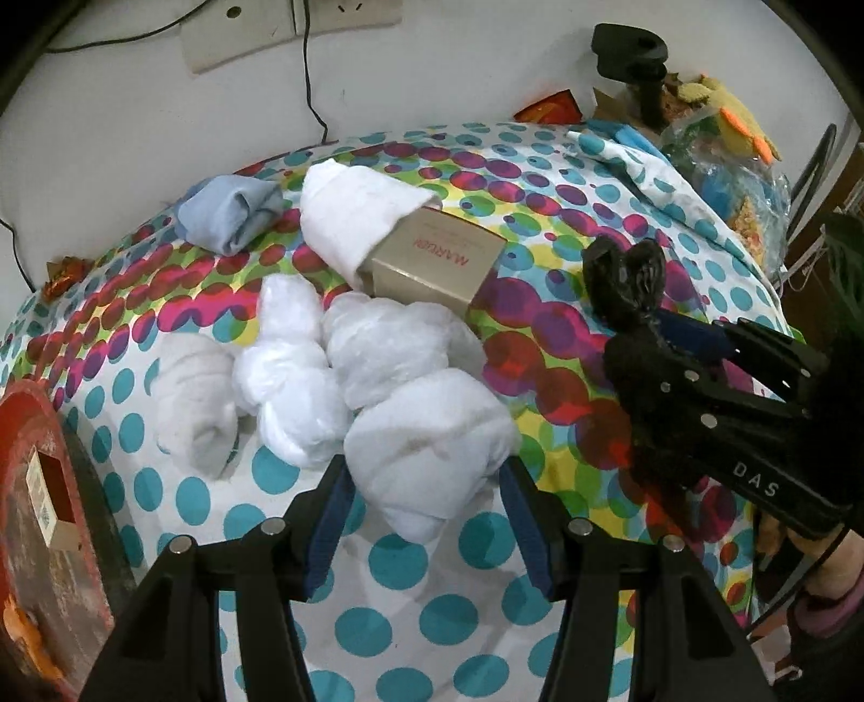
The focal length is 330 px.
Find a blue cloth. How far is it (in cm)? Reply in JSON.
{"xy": [233, 210], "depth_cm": 15.0}
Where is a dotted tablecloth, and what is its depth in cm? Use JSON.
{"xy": [432, 594], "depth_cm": 11.5}
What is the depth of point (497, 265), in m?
0.137
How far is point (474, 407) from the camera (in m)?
0.106
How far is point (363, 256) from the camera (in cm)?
14.1
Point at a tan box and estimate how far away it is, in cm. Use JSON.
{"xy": [438, 260], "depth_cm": 12.7}
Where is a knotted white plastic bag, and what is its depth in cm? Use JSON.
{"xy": [427, 432], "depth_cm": 9.9}
